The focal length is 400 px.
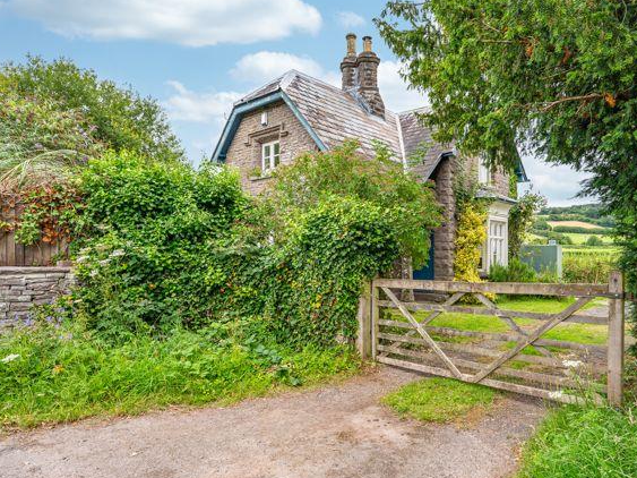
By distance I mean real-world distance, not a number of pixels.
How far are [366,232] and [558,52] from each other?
3543mm

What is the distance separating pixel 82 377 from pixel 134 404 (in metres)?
0.83

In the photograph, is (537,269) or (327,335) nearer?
(327,335)

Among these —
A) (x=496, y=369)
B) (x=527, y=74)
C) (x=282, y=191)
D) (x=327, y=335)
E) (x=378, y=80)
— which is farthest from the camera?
(x=378, y=80)

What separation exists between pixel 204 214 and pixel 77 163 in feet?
13.4

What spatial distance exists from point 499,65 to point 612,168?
1.57 metres

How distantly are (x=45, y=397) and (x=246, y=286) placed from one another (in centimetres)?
313

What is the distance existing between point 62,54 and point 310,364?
28.4 m

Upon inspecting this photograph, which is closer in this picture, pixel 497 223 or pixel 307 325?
pixel 307 325

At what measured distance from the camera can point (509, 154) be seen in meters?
4.64

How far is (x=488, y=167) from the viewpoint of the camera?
5.09 metres

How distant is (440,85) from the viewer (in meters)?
5.70

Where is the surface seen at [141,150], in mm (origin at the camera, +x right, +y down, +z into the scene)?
(-10356, -5213, 25512)

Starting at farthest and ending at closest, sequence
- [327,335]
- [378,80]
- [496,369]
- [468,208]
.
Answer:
[378,80] > [468,208] > [327,335] > [496,369]

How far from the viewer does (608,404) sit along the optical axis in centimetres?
363

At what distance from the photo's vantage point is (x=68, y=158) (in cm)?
918

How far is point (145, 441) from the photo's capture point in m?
3.96

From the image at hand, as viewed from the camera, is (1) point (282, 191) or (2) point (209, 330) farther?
(1) point (282, 191)

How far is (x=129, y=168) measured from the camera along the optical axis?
7797 mm

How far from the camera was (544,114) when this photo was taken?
3.51 meters

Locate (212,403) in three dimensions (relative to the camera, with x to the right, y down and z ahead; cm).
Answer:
(-125, 198, 485)

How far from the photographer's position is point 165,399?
486 centimetres

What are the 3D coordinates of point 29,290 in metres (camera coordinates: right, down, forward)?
(-4.40, 0.82, 6.67)
